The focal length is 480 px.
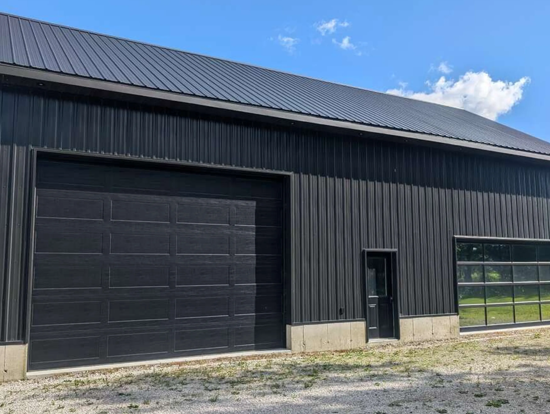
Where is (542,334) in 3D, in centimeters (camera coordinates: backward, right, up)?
(-1225, 711, -339)

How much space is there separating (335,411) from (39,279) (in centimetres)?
565

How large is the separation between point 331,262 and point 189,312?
10.7 ft

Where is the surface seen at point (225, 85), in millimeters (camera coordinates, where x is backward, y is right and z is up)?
(-11333, -1111, 2783)

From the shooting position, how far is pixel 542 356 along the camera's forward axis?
9027mm

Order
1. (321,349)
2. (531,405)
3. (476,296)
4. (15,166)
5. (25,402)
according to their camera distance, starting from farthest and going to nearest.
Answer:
1. (476,296)
2. (321,349)
3. (15,166)
4. (25,402)
5. (531,405)

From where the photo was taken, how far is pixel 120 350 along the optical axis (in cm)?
899

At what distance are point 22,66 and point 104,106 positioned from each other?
4.61ft

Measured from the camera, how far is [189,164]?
973 cm

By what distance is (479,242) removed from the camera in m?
12.9

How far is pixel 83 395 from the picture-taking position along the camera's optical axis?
690 cm

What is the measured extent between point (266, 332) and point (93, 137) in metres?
5.09

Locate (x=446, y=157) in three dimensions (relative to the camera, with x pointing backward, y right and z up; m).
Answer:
(-12.57, 4.55, 1.31)

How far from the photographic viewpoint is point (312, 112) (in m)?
10.8

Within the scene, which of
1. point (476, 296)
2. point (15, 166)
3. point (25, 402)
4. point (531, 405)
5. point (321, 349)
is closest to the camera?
point (531, 405)

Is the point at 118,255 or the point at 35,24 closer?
the point at 118,255

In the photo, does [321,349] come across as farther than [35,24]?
No

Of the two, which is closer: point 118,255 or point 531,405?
point 531,405

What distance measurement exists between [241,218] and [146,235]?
1985 millimetres

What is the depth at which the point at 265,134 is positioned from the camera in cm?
1056

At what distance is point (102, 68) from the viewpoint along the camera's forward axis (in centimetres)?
986

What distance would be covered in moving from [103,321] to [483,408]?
651 centimetres

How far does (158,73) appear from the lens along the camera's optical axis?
1083 centimetres
